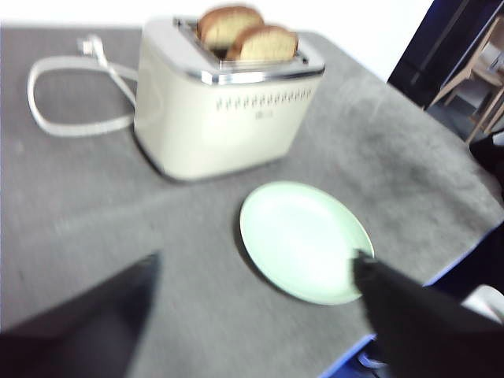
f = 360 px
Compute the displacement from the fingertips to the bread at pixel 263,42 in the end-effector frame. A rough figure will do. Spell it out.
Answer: One centimetre to the right, nine centimetres up, thirty-seven centimetres forward.
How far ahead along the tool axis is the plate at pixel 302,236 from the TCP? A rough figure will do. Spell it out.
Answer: Thirty-five centimetres.
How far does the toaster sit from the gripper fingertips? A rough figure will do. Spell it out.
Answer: Thirty-four centimetres.
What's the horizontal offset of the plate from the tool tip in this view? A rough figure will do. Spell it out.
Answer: Six centimetres to the right.
